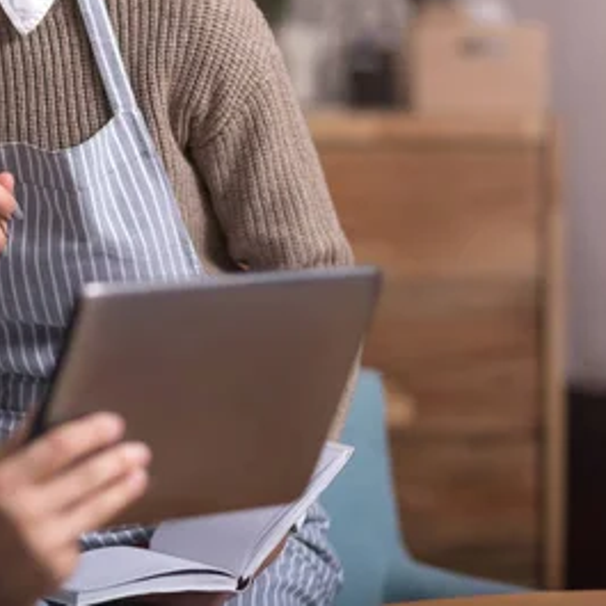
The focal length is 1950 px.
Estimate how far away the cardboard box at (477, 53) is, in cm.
407.4
